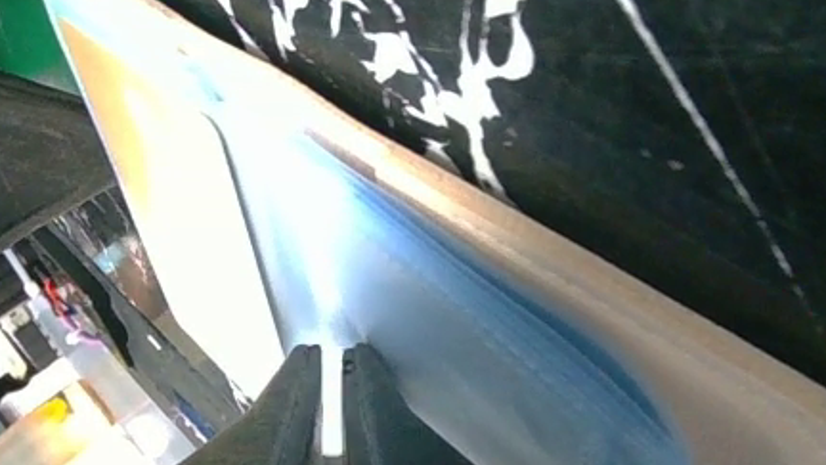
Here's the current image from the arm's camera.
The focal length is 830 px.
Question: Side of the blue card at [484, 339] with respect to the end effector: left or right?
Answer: Right.

